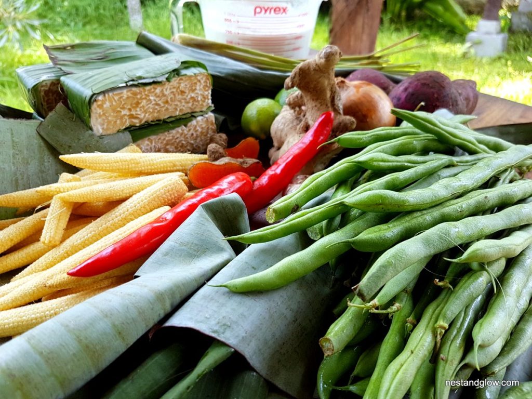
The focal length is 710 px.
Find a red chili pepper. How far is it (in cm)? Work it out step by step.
Location: (159, 227)
Edge pixels: (73, 275), (247, 175)
Apparent size = sqrt((247 - 73)**2 + (275 - 175)**2) = 201 px
Actual size ~ 10.3 cm
Depth = focal length * actual size / apparent size = 710 * 10.3 / 201 = 36.4 cm
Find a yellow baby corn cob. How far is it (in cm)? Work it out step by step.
Location: (112, 221)
Edge pixels: (13, 279), (181, 181)
Apparent size = sqrt((181 - 13)**2 + (279 - 181)**2) = 194 px
Actual size ~ 10.5 cm
Depth = focal length * actual size / apparent size = 710 * 10.5 / 194 = 38.4 cm
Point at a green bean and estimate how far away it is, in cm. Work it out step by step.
Location: (337, 205)
Edge pixels: (227, 239), (449, 160)
Apparent size = sqrt((449 - 227)**2 + (239 - 160)**2) = 236 px
Actual size ~ 11.0 cm
Depth = focal length * actual size / apparent size = 710 * 11.0 / 236 = 33.1 cm
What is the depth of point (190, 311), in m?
0.30
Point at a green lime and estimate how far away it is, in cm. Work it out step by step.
Location: (260, 117)
Edge pixels: (247, 134), (272, 100)
Apparent size = sqrt((272 - 247)**2 + (134 - 100)**2) = 42 px
Actual size ~ 3.1 cm
Depth = focal length * actual size / apparent size = 710 * 3.1 / 42 = 52.4 cm
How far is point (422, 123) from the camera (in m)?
0.39
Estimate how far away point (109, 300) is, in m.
0.30
